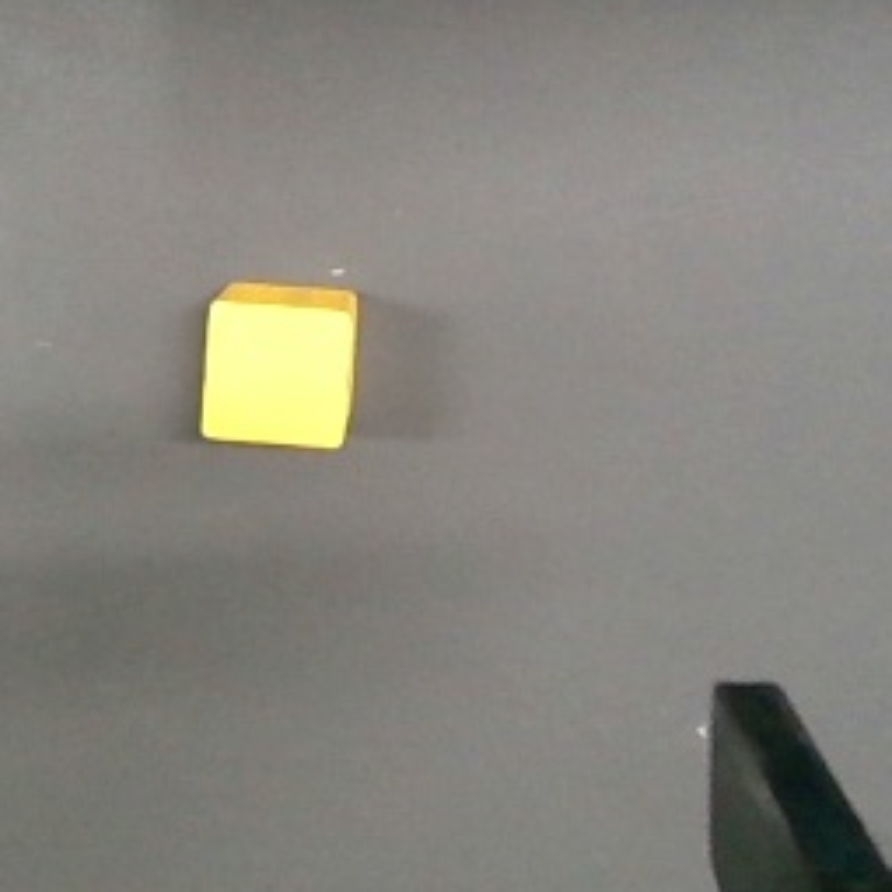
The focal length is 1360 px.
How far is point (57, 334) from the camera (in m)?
0.531
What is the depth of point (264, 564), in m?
0.537
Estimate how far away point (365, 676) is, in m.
0.541
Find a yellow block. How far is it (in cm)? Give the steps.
Position in the image: (278, 344)
Opposite edges: (274, 442), (285, 288)
Size in the image = sqrt((285 - 274)^2 + (442 - 288)^2) = 154 px
Physical size ≈ 5.4 cm
Distance from the camera = focal length * physical size / size in the image = 1360 * 5.4 / 154 = 47.7 cm
